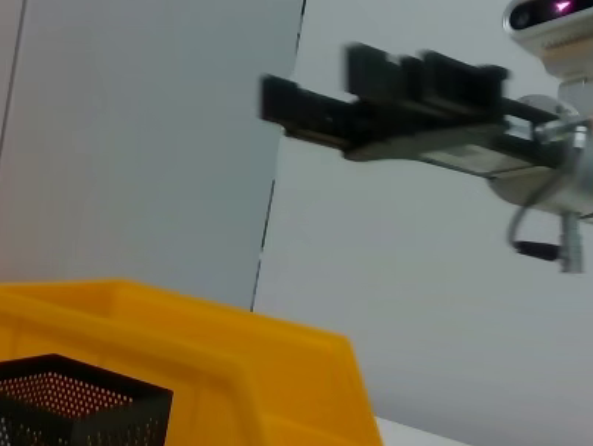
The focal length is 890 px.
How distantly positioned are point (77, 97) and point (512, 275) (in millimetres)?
468

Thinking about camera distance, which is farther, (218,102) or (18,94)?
(218,102)

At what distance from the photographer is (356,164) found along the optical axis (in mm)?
945

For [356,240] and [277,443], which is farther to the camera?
[356,240]

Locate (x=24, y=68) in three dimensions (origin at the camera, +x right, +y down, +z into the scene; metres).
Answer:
(-0.187, -0.106, 0.606)

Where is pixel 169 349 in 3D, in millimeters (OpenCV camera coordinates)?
(-65, 65, 464)

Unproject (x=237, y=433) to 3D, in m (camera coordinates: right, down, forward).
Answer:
(-0.029, 0.104, 0.451)

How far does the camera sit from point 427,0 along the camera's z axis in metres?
0.92

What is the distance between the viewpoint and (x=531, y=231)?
89.1 centimetres

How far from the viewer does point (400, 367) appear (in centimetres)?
93.4

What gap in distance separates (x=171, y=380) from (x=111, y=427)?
0.335 ft

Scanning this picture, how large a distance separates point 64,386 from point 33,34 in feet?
0.92

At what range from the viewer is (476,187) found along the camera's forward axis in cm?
90.8

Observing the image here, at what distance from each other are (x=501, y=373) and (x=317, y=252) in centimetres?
22.1

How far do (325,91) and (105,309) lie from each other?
0.42 meters

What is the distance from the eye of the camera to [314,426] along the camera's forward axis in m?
0.57

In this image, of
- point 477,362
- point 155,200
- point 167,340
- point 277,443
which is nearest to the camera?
point 167,340

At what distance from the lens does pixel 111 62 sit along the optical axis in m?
0.69

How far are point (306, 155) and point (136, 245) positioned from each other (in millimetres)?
265

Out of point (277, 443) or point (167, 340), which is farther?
point (277, 443)

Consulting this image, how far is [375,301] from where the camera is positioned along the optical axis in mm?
941

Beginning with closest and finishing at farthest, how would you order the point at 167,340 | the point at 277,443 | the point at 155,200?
the point at 167,340
the point at 277,443
the point at 155,200

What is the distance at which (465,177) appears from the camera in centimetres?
91.2
